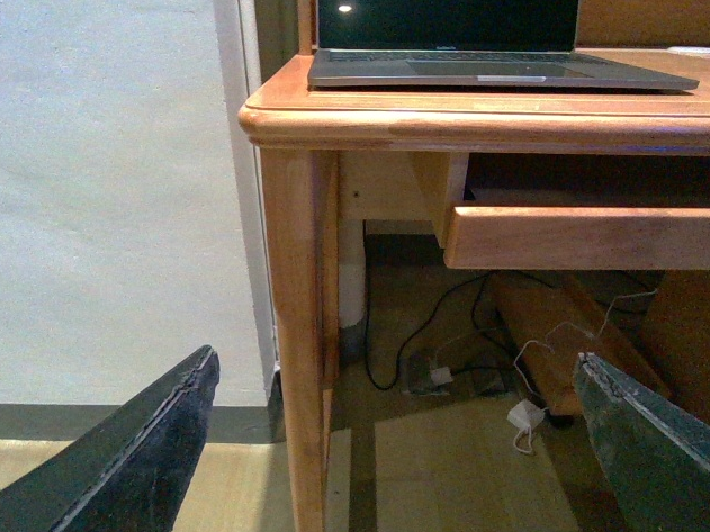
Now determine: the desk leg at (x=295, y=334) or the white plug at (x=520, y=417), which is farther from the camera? white plug
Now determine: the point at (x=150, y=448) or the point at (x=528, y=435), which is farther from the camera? point at (x=528, y=435)
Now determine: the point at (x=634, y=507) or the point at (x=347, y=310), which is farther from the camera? point at (x=347, y=310)
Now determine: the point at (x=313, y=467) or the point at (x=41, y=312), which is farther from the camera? point at (x=41, y=312)
